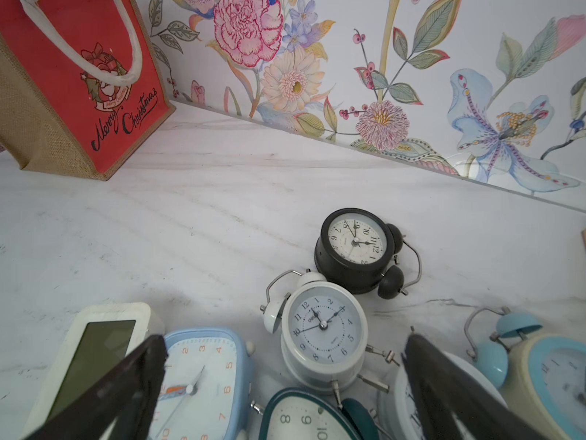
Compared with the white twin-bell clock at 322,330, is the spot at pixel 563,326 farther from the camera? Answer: Yes.
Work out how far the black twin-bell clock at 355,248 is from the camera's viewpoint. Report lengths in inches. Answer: 11.0 inches.
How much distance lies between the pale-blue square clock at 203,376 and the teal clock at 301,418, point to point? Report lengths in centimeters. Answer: 8.7 centimeters.
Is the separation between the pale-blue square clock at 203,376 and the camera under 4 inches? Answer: No.
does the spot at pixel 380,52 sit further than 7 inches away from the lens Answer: Yes.
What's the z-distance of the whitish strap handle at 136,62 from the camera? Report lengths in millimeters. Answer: 402 millimeters.
